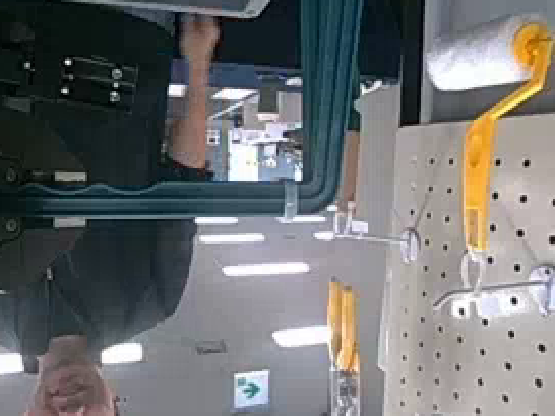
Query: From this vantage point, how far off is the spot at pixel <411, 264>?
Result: 50.5 cm
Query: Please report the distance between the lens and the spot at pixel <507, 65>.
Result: 27.6 cm
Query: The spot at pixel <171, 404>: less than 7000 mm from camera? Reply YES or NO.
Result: YES
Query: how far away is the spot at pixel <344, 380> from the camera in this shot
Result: 47.8 cm
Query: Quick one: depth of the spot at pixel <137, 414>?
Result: 327.0 cm
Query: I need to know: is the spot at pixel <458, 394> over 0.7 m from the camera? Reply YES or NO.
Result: NO
